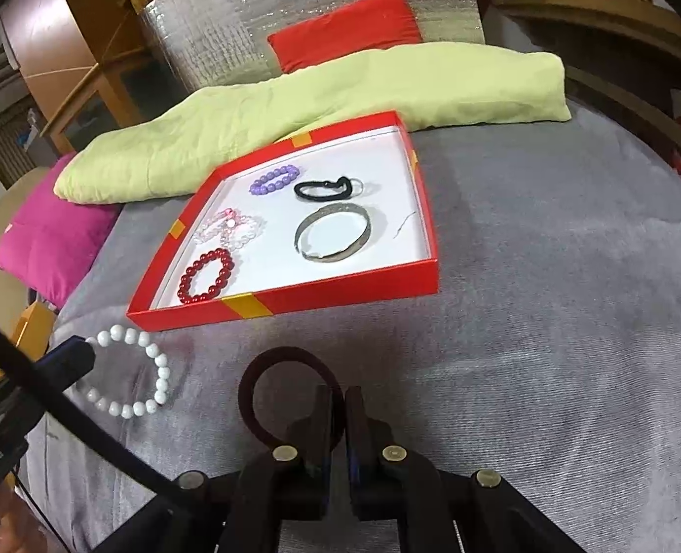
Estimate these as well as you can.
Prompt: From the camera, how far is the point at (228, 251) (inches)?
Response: 10.3 inches

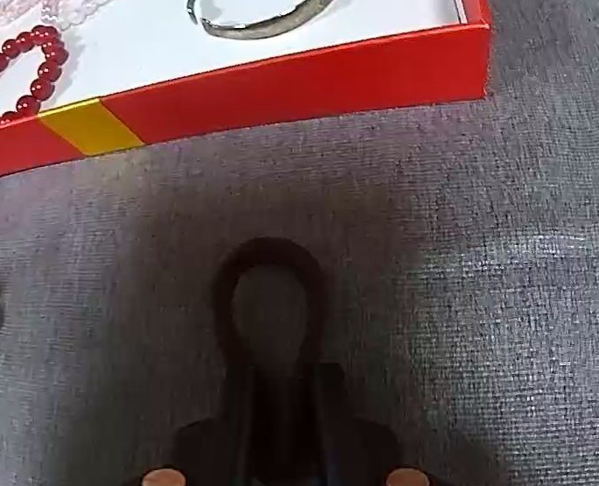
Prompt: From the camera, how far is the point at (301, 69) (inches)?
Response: 5.5 inches

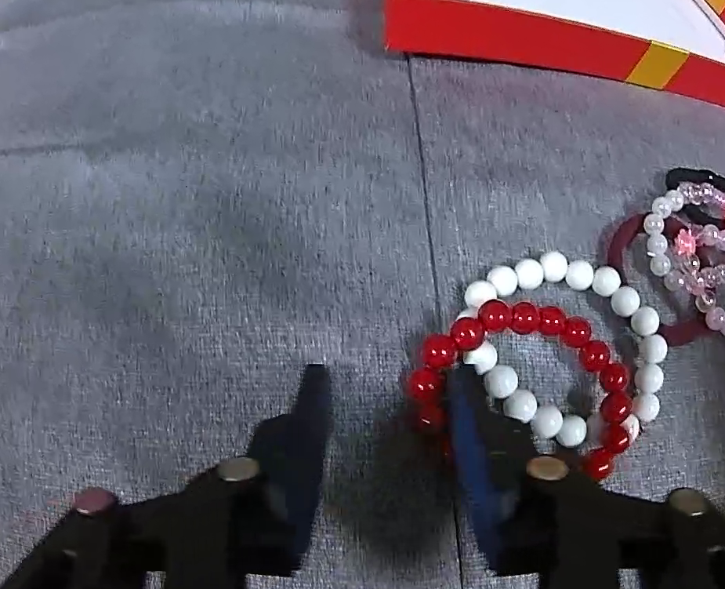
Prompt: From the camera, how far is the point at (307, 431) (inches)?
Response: 3.8 inches

